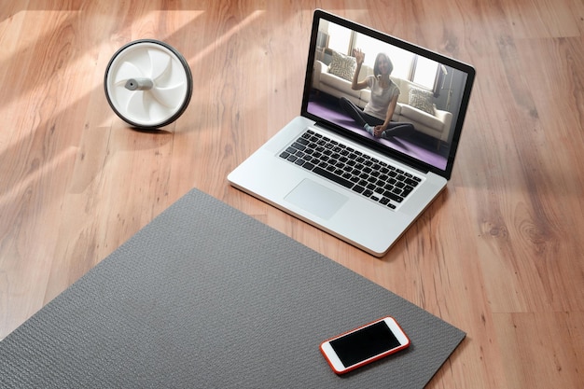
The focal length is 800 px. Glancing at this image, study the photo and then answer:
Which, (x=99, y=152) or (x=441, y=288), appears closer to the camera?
(x=441, y=288)

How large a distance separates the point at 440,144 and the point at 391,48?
21 centimetres

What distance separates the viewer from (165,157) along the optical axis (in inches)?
67.2

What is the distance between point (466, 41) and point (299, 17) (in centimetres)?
44

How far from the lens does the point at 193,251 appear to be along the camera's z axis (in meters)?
1.50

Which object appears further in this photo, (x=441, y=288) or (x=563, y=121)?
(x=563, y=121)

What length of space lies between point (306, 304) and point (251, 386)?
0.63ft

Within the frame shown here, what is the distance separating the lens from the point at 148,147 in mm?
1729

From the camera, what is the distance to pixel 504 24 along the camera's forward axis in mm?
2094

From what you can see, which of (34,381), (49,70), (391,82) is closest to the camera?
(34,381)

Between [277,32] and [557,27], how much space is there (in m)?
0.73

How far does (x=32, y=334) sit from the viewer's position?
1.35 meters

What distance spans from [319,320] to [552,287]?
429 millimetres

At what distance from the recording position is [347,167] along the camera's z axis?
5.37ft

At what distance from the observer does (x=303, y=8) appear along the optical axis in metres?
2.16

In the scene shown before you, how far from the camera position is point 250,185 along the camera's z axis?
1.62 meters

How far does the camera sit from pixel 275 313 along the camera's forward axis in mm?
1393

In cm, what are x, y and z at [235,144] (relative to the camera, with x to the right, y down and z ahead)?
(-12, -11, 174)

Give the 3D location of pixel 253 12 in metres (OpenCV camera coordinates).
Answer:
(-0.10, -0.49, 2.14)

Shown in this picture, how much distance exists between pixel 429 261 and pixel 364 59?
16.6 inches

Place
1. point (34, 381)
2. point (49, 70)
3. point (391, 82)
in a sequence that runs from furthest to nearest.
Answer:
point (49, 70) → point (391, 82) → point (34, 381)

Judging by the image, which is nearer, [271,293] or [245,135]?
[271,293]

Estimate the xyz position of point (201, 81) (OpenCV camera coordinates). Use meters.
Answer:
(-0.22, -0.27, 1.91)
